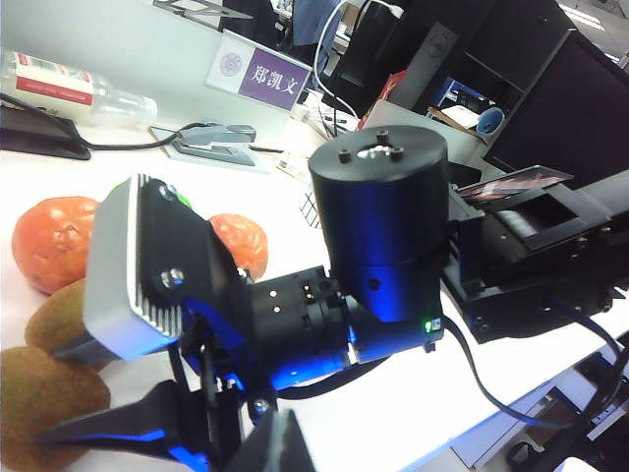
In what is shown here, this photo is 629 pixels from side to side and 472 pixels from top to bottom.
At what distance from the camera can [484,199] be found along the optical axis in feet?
3.520

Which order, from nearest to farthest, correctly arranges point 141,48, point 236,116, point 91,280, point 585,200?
point 91,280 → point 585,200 → point 141,48 → point 236,116

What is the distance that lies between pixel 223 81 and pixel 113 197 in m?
0.602

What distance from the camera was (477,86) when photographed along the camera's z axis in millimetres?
1307

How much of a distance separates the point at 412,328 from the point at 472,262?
44 mm

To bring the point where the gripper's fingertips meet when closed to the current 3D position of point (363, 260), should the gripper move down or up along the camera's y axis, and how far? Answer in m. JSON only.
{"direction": "up", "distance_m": 0.028}

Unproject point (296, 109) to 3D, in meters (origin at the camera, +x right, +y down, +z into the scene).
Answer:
(-0.068, -0.324, 1.132)

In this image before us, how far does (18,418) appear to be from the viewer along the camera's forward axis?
202 mm

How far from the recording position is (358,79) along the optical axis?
1.100 meters

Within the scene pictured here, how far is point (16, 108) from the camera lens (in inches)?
20.38

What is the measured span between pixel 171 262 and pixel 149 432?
84 mm

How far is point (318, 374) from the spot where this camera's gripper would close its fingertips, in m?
0.129

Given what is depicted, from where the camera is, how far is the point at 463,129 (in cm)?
127.3

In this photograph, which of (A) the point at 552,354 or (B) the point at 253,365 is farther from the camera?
(A) the point at 552,354

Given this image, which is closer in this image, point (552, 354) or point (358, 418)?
point (358, 418)

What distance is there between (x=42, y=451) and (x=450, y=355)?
44.6 centimetres

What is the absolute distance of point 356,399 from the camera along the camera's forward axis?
405 mm

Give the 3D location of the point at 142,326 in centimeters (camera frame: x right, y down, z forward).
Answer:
(-5.7, 2.8, 14.1)

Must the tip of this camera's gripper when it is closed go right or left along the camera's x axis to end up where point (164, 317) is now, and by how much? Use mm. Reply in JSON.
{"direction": "left", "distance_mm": 43}

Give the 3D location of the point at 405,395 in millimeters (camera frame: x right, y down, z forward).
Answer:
(82, 157, 443)

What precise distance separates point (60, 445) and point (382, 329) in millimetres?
160

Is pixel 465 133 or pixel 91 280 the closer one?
pixel 91 280

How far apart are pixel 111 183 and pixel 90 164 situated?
0.038 meters

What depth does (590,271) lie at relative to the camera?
21.2 centimetres

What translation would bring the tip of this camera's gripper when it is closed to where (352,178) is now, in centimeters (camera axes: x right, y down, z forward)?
(2.1, -6.1, 8.1)

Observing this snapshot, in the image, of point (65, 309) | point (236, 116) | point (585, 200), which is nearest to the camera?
point (585, 200)

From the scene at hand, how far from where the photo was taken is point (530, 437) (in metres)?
1.581
